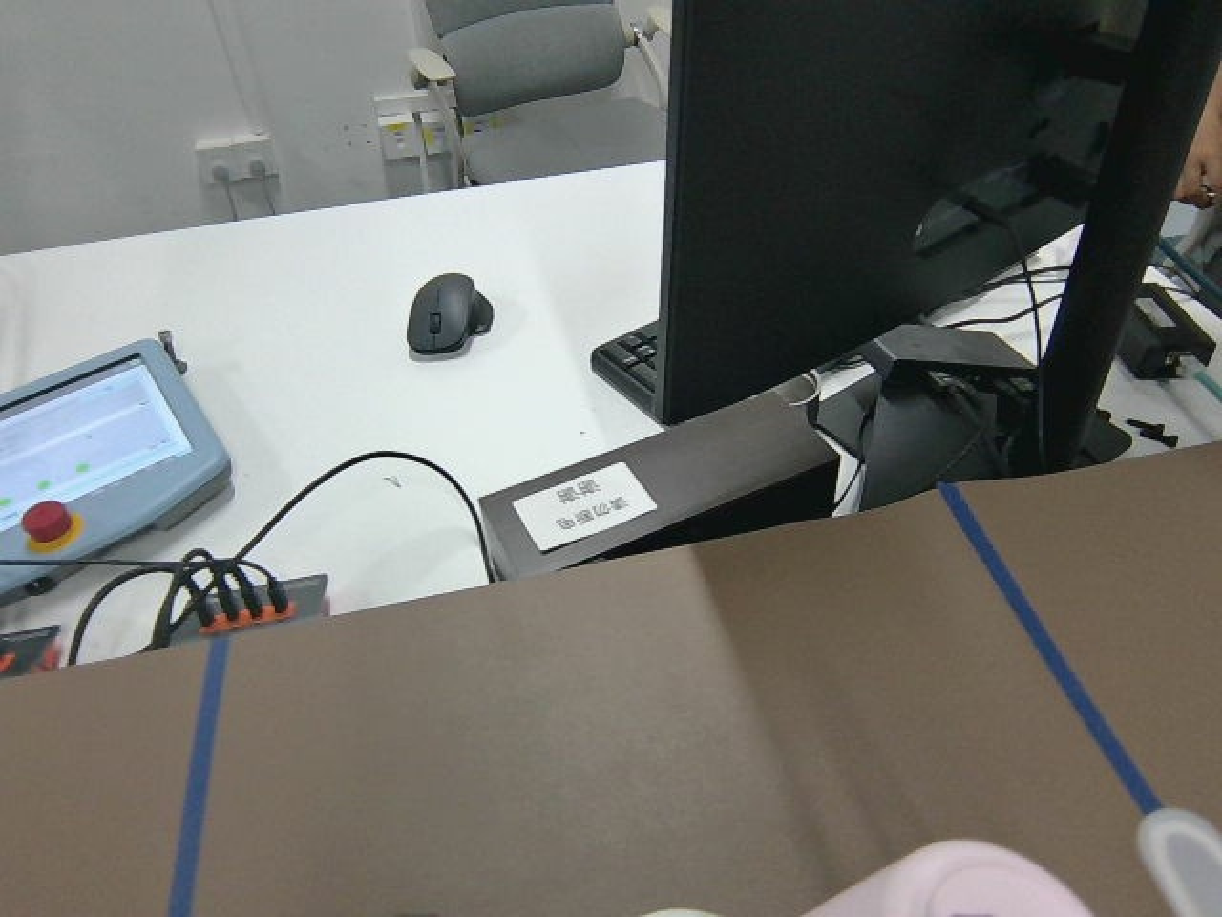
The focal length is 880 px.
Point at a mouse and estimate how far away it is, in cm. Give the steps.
Location: (451, 310)
Edges: (406, 339), (479, 292)
Size in the image = sqrt((479 - 406)^2 + (339 - 292)^2) = 87 px
True size ≈ 8.0 cm
Depth = focal length * true size / size in the image = 880 * 8.0 / 87 = 80.9 cm
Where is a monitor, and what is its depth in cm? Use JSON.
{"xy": [871, 153], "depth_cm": 44.6}
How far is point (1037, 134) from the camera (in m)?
0.523
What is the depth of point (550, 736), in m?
0.401
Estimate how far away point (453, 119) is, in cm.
186.2
